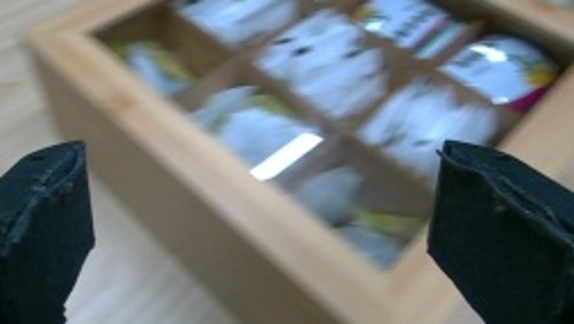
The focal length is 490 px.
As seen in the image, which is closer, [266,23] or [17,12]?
[266,23]

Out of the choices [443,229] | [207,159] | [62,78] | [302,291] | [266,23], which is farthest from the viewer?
[266,23]

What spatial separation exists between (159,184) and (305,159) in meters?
0.07

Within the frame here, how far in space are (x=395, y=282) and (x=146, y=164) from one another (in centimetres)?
11.5

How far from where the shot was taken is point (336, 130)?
236 mm

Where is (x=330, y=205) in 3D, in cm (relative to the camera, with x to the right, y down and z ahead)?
(2.0, 2.1, 23.8)

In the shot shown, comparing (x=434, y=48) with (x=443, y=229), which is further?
(x=434, y=48)

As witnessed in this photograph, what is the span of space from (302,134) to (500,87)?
4.52 inches

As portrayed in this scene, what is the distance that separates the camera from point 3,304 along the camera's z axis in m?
0.07

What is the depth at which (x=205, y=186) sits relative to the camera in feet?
0.63

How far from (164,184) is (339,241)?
8.0 cm

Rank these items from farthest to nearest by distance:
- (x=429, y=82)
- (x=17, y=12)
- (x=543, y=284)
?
1. (x=17, y=12)
2. (x=429, y=82)
3. (x=543, y=284)

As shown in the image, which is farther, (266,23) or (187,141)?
(266,23)

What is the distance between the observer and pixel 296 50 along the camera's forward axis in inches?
10.36

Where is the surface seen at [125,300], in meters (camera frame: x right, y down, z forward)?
(-0.083, 0.071, 0.242)

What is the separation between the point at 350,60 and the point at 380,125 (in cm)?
5.0

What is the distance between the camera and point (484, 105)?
25.9 cm

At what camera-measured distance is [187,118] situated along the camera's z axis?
210mm

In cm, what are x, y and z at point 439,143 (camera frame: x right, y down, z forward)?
(7.1, -0.8, 24.4)

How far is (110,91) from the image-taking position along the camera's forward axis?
217mm

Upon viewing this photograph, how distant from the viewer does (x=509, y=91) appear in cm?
27.8

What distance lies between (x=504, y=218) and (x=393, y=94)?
0.576 feet

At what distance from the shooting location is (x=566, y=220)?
0.248 ft
